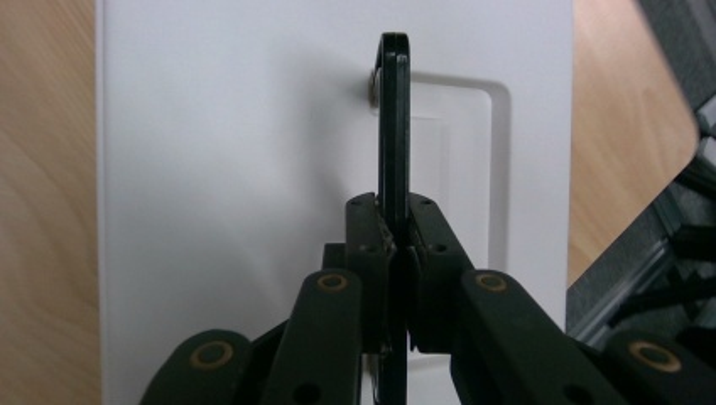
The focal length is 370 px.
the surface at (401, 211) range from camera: 9.6 centimetres
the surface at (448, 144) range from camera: 19.9 centimetres
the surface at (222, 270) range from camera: 15.7 centimetres
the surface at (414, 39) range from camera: 18.4 centimetres
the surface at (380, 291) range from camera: 8.0 centimetres
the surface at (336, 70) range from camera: 17.1 centimetres
